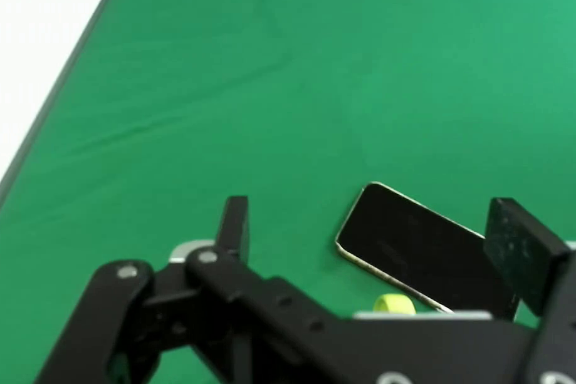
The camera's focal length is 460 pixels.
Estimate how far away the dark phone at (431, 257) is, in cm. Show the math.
True span ≈ 14.7 cm
Edge pixels: (349, 214), (518, 303)
Span in pixels = √((518 − 349)² + (303 − 214)²) = 191 px
Depth = focal length × true span ÷ span in pixels = 460 × 14.7 ÷ 191 = 35.4 cm
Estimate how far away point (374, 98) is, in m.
0.461
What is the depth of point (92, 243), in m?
0.381
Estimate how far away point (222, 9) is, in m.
0.518
